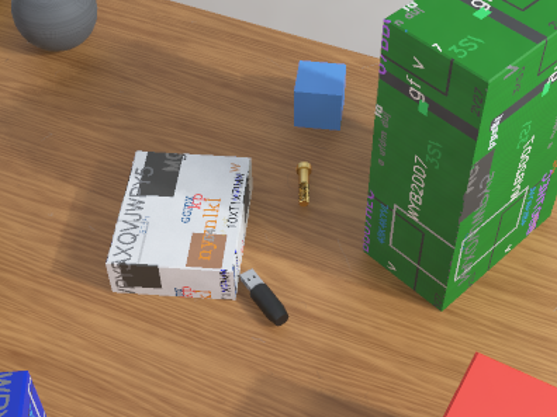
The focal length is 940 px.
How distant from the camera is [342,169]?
581 millimetres

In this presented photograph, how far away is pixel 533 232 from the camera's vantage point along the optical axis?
54.6 centimetres

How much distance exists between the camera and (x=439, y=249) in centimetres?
47.8

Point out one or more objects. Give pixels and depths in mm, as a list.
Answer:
- ball (54, 9): 617 mm
- cube (319, 94): 583 mm

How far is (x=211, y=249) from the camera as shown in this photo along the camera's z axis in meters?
0.506

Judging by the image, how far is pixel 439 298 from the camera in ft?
1.650

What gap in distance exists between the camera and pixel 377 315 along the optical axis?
1.670 feet

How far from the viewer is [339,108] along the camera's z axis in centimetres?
59.0
